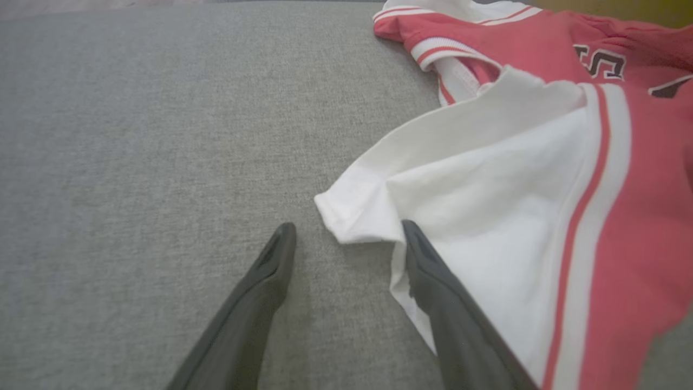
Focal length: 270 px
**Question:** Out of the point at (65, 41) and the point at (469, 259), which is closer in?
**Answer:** The point at (469, 259).

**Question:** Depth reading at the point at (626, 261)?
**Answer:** The depth is 0.087m.

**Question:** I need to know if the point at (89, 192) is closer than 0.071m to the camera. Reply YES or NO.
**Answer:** NO

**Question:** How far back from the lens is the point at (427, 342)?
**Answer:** Looks like 0.089m.

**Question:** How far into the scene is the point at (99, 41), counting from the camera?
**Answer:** The depth is 0.171m.

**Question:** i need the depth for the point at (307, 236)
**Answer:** 0.104m.

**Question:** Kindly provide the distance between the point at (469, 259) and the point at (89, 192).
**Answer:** Somewhere around 0.156m.

